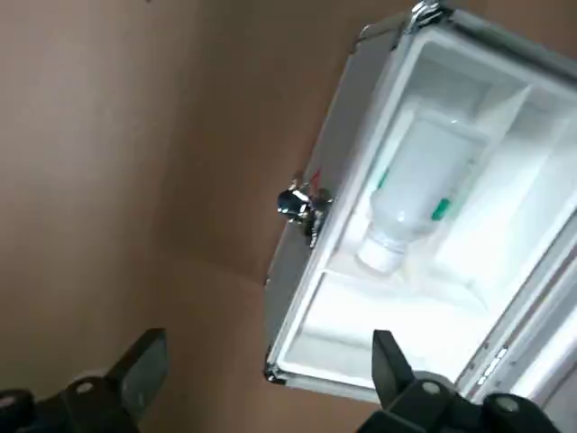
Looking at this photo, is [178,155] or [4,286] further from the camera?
[4,286]

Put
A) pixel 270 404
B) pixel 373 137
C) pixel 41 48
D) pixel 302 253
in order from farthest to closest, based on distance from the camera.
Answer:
pixel 270 404 > pixel 41 48 > pixel 302 253 > pixel 373 137

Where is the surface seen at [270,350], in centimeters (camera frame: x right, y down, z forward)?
(-1.4, 9.0, 24.4)

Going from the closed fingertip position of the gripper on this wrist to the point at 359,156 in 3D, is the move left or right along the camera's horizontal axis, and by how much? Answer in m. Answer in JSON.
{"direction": "right", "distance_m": 0.046}

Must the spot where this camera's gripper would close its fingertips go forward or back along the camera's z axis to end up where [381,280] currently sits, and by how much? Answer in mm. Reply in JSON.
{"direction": "forward", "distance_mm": 75}

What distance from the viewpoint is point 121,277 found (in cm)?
33.9

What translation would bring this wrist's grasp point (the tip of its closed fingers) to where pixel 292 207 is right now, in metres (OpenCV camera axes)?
(0.010, -0.059, 0.059)

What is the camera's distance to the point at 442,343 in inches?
10.77

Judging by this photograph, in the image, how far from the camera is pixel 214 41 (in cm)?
26.4

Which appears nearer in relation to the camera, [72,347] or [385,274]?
[385,274]

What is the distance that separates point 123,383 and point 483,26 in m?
0.212

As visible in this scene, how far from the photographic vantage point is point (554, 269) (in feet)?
0.739

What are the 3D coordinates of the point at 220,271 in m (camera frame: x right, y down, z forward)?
(-0.068, 0.049, 0.343)

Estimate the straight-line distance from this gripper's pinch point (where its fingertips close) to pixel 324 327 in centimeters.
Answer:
13.0

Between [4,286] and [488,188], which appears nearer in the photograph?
[488,188]

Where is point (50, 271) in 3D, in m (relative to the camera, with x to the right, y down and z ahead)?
(-0.230, 0.048, 0.332)

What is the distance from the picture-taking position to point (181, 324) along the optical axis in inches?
14.38

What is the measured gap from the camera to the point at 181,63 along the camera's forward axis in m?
0.269

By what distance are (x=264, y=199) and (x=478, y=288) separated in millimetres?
188

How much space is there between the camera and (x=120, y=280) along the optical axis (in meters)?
0.341

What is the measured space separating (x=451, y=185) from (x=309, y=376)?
0.162 meters

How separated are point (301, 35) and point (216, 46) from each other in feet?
0.214

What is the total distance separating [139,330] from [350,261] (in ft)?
0.835

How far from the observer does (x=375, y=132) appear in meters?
0.185

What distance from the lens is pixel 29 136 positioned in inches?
11.12

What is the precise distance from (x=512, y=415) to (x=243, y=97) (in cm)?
26.3

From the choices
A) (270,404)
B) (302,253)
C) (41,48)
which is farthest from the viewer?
(270,404)
